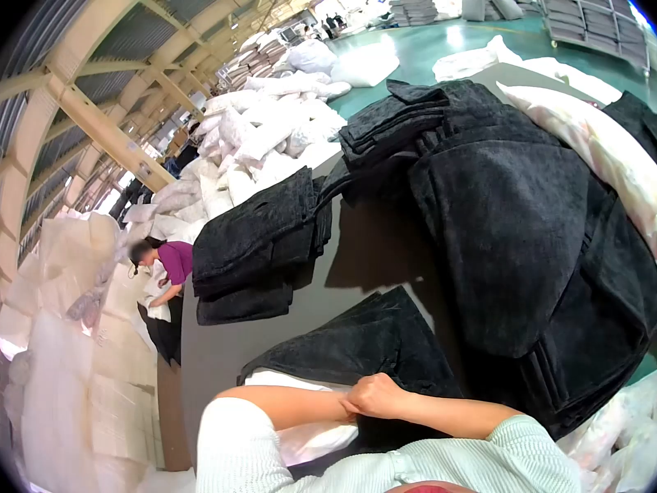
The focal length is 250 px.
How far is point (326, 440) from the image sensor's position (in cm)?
36.7

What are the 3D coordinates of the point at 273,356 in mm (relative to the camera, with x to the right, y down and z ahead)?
(-125, 245, 519)

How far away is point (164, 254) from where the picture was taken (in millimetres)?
1731

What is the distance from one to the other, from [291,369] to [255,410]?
22.3 centimetres

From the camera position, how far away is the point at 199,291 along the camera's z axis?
103.3 cm

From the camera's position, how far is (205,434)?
20.6 cm

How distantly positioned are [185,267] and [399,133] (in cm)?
200.2

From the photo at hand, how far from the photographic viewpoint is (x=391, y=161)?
0.507 m

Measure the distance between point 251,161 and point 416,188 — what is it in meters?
2.436

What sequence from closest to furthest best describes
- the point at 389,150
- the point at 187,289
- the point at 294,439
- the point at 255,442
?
1. the point at 255,442
2. the point at 294,439
3. the point at 389,150
4. the point at 187,289

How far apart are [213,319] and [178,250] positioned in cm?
118.9

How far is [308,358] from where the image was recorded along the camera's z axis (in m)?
0.488

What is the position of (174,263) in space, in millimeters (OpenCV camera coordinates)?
(-1247, 125, 1777)

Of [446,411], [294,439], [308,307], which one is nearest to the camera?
[446,411]

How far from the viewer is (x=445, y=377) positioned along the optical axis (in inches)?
17.05

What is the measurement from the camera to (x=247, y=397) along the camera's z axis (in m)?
0.301

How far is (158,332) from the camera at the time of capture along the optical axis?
1648 millimetres

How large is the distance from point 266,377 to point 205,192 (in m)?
3.315

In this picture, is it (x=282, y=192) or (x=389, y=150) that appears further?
(x=282, y=192)

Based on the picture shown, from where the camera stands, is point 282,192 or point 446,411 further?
point 282,192

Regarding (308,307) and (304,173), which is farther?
(304,173)

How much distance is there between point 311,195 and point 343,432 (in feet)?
2.464

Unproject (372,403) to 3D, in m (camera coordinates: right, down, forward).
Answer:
(0.067, 0.242, 0.333)
